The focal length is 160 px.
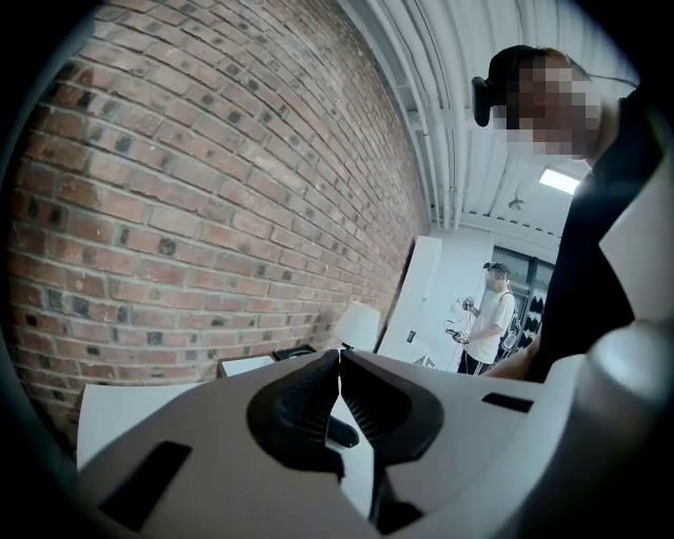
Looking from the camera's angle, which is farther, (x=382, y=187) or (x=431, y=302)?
(x=431, y=302)

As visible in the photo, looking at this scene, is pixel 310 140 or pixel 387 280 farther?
pixel 387 280

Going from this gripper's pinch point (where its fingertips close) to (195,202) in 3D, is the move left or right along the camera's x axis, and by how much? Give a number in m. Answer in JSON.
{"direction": "left", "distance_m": 0.335}

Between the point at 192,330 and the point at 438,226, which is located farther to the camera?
the point at 438,226

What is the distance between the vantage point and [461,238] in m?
2.299

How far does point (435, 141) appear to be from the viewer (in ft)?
3.525

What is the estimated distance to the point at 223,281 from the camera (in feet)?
1.270

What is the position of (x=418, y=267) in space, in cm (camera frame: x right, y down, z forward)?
(91.5, -2.4, 163.5)

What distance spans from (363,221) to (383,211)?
262mm

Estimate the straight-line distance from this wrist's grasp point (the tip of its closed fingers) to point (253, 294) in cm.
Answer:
44.9

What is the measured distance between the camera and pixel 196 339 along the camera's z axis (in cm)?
34.6

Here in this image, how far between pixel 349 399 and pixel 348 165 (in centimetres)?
78.1

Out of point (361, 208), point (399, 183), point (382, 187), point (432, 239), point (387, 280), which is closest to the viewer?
point (361, 208)

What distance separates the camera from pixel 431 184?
68.98 inches

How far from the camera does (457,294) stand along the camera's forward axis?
215.7cm

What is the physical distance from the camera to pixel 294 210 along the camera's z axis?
50.4cm

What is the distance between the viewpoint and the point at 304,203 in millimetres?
528

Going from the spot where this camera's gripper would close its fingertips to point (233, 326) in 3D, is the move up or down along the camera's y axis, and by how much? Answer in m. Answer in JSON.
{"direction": "down", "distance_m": 0.126}

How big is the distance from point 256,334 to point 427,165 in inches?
84.56

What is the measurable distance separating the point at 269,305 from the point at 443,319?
8.626 ft

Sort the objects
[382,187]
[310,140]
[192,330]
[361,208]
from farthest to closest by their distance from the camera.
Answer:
[382,187] > [361,208] > [310,140] > [192,330]

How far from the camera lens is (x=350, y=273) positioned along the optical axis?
2.889 ft

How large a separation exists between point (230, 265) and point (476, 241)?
325.7 cm

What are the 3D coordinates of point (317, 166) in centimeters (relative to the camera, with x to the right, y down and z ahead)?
(-6.7, -37.8, 51.8)

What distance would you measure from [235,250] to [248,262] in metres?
0.054

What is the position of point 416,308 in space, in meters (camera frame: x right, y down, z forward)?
(0.863, 0.417, 1.564)

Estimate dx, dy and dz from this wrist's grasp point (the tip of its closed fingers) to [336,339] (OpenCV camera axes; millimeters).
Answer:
(-3, 393, 859)
